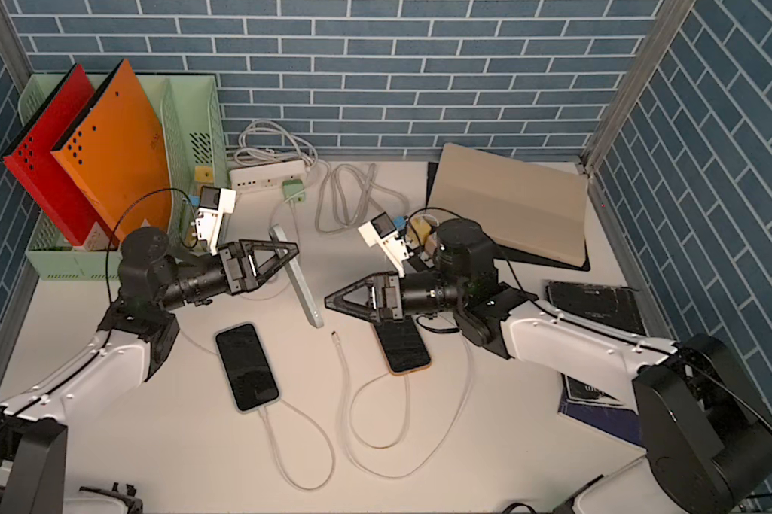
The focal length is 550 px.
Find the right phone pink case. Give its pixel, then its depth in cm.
(401, 339), 94.3 cm
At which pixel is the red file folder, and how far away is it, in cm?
(32, 155), 84.4 cm
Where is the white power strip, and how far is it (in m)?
(271, 178), 1.159 m
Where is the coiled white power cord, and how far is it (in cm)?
(343, 196), 117.8 cm
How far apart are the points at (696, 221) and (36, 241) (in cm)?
116.0
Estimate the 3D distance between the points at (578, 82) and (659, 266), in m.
0.390
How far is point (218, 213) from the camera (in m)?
0.733
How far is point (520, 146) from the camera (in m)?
1.258
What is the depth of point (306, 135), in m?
1.222
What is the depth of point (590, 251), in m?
1.080
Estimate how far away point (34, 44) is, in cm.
105.0
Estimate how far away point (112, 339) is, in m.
0.609
